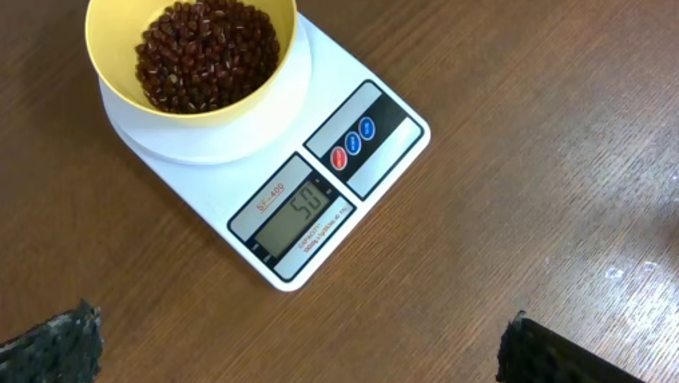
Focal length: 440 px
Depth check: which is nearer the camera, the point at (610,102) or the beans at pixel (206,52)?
The beans at pixel (206,52)
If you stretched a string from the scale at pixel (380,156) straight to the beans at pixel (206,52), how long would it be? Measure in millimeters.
132mm
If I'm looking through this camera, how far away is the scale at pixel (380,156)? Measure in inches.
11.8in
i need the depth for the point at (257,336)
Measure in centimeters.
28.3cm
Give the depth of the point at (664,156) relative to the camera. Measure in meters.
0.334m
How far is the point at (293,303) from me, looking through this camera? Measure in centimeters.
28.9cm
